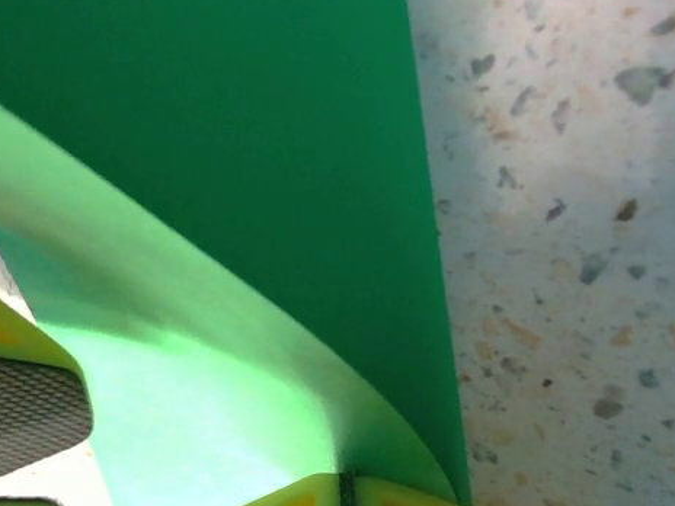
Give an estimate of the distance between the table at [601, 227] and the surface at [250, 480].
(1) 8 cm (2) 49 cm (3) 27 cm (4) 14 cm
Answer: (1)
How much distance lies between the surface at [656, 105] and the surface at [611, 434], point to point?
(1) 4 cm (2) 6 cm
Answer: (1)
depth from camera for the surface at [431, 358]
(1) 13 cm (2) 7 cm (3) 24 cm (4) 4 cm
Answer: (2)
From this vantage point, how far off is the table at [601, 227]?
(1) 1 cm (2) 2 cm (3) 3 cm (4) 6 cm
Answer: (4)
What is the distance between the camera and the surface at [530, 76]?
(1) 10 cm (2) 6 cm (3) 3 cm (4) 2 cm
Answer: (2)
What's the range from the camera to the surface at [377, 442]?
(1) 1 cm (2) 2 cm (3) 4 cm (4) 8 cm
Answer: (4)
